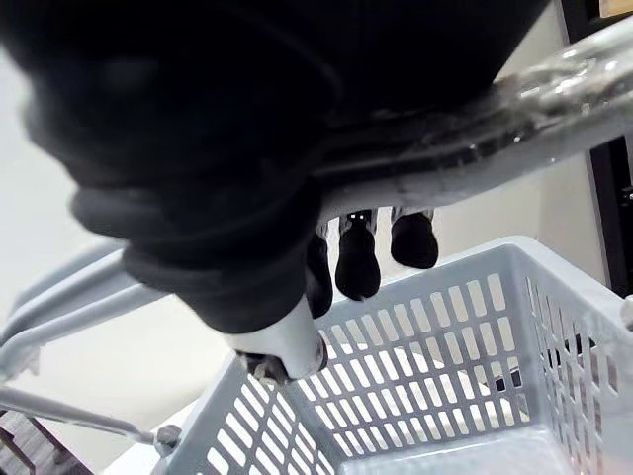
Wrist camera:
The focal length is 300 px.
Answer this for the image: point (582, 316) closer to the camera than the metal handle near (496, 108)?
no
